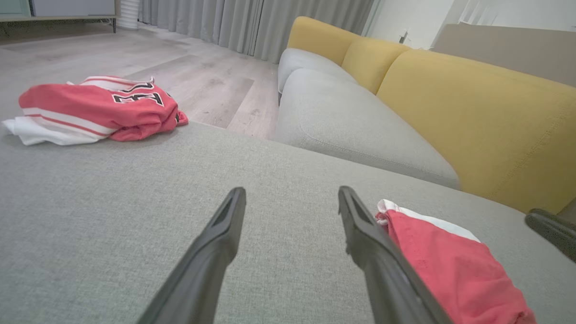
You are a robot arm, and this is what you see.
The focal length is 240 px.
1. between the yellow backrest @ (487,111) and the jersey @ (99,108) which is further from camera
The yellow backrest is deeper.
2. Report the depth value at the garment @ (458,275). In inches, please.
8.3 inches.
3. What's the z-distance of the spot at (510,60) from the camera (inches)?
The camera is 41.5 inches from the spot at (510,60).
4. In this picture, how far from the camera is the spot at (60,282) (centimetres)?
Maybe 15.9 centimetres.
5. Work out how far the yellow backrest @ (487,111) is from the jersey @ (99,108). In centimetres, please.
Estimated: 101.6 centimetres.
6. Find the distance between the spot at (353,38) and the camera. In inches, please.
Roughly 102.5 inches from the viewpoint.
